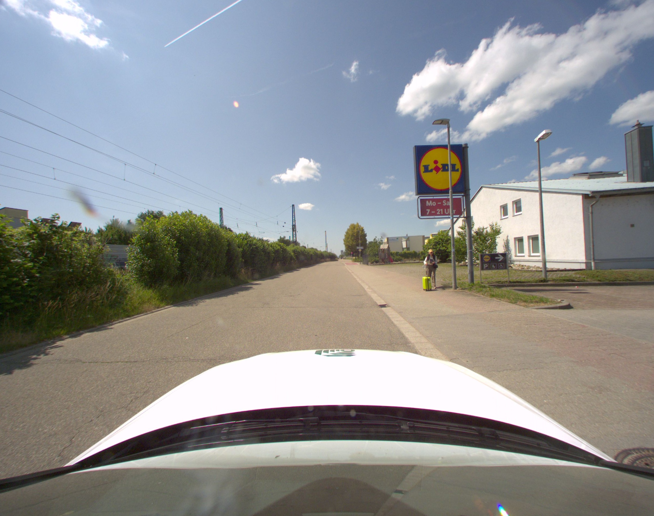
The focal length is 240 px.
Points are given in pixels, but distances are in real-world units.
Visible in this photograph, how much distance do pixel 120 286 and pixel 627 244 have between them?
22143 millimetres

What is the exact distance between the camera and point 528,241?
16.9m

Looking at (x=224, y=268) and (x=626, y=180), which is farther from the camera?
(x=626, y=180)

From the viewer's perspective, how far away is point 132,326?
561cm

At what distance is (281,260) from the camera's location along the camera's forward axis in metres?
28.8

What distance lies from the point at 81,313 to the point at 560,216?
69.3 ft

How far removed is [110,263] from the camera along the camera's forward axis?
702cm

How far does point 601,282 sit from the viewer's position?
9668mm

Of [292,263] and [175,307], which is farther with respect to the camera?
[292,263]

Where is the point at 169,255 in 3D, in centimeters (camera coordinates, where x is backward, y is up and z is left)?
(-912, 4, 605)

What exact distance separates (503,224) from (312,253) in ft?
145

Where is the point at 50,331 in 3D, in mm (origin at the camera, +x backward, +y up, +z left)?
(-4808, -1458, 5515)

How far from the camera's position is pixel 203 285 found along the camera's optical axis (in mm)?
10624

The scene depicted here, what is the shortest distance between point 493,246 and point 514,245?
142 cm

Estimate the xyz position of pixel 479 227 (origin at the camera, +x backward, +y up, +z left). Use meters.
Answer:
(-23.85, 2.75, -14.41)

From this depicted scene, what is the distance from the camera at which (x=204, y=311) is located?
23.6 feet

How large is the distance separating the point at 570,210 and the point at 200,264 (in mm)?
19457

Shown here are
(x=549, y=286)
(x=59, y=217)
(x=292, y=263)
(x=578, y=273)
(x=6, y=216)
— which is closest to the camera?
(x=6, y=216)

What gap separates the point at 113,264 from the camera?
7065 mm

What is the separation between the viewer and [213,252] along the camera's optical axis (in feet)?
41.1

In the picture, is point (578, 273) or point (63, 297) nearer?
point (63, 297)

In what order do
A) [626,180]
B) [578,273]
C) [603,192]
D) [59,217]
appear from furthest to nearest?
[626,180] > [603,192] > [578,273] > [59,217]

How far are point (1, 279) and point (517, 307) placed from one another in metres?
10.7
